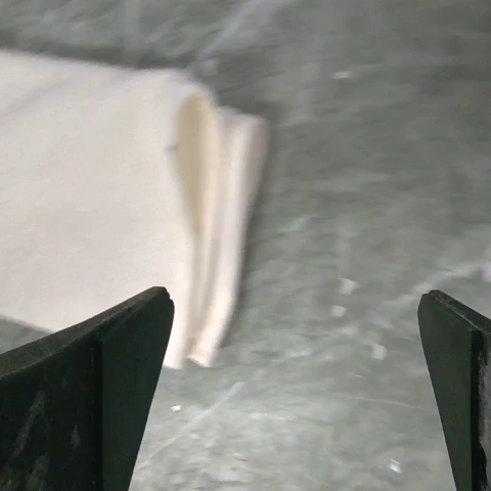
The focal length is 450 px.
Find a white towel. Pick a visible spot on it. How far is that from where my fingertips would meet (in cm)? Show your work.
Where the fingertips would meet: pixel (294, 299), depth ≈ 14.9 cm
White towel: pixel (67, 171), depth ≈ 26.0 cm
Ahead = object depth - fingertip depth = 26.0 - 14.9 = 11.1 cm
Right of the fingertips ≈ -13.8 cm
Down from the fingertips ≈ -6.1 cm
Straight-line distance = √(ahead² + right² + down²) = √(11.1² + (-13.8)² + (-6.1)²) = 18.7 cm
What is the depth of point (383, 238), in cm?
24.3
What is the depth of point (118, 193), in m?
0.26
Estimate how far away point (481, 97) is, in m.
0.23
